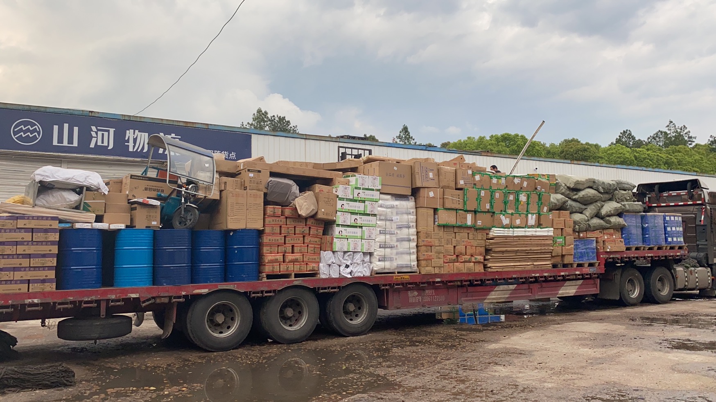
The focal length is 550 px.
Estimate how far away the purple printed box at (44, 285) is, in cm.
727.7
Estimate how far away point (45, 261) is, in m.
7.28
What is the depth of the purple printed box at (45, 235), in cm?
730.1
